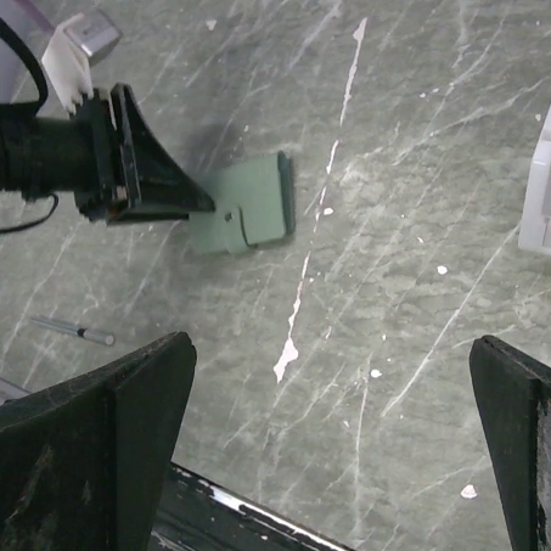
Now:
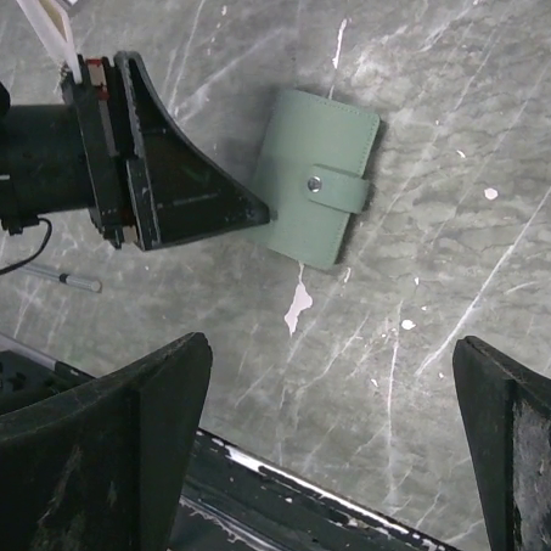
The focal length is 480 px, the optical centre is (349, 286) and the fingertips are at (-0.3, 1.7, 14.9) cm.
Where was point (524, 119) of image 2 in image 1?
[466, 216]
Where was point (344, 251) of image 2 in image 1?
[327, 313]
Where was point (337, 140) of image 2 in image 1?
[326, 226]
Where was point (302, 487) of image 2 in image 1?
[277, 523]
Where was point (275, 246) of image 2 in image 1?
[270, 307]
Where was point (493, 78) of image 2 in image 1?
[443, 186]
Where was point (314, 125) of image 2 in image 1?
[309, 214]
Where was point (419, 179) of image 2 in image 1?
[388, 257]
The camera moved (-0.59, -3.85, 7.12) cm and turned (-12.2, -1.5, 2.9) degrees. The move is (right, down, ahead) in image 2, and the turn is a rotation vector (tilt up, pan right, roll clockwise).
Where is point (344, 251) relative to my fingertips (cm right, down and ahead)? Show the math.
Match in image 1: (327, 313)
Lens distortion: small
Corrected for the turn = (327, 313) rotated by (12.2, 1.5, -2.9) degrees = (338, 211)
Disparity in y = 211 − 251 = -40 px
Pixels from centre = 211 − 286 = -75 px
Depth = (focal length × move down − pixels from centre × move ahead) / disparity = (480 × (-3.85) − (-75) × 7.12) / (-40) = (-1848 − (-534)) / (-40) = -1314 / (-40) = 32.9 cm
Right of the camera = (x − centre x) × depth / focal length = (344 − 349) × 32.9 / 480 = -0.3 cm
Down from the camera = (y − centre y) × depth / focal length = (251 − 286) × 32.9 / 480 = -2.4 cm
From the fingertips = (right, down, depth) − fingertips = (-0.3, -2.4, 32.9) − (-0.3, 1.7, 14.9) = (0.0, -4.1, 18.0) cm
Between the fingers? no
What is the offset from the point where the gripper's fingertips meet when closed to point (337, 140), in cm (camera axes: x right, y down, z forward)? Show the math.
Match in image 1: (326, 226)
Lens distortion: small
Corrected for the turn = (326, 226) rotated by (12.2, 1.5, -2.9) degrees = (332, 119)
Disparity in y = 119 − 140 = -21 px
Pixels from centre = 119 − 286 = -167 px
Depth = (focal length × move down − pixels from centre × move ahead) / disparity = (480 × (-3.85) − (-167) × 7.12) / (-21) = (-1848 − (-1189.04)) / (-21) = -658.96 / (-21) = 31.4 cm
Right of the camera = (x − centre x) × depth / focal length = (337 − 349) × 31.4 / 480 = -0.8 cm
Down from the camera = (y − centre y) × depth / focal length = (140 − 286) × 31.4 / 480 = -9.6 cm
From the fingertips = (right, down, depth) − fingertips = (-0.8, -9.6, 31.4) − (-0.3, 1.7, 14.9) = (-0.5, -11.3, 16.5) cm
Between the fingers? no
